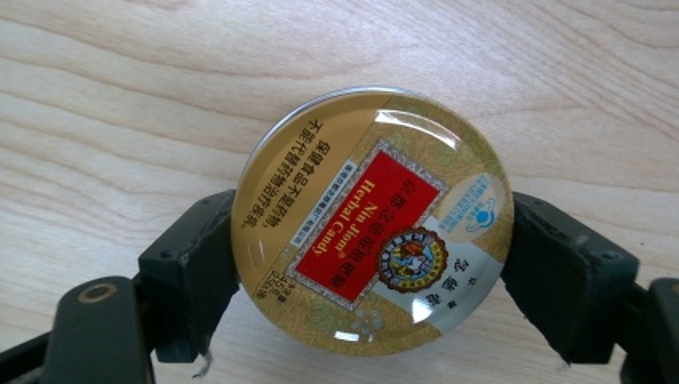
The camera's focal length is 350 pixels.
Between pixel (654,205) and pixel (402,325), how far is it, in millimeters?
98
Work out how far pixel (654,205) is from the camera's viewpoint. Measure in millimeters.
114
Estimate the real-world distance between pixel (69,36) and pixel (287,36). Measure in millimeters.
58
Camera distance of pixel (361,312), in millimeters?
81
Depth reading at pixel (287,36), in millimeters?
95
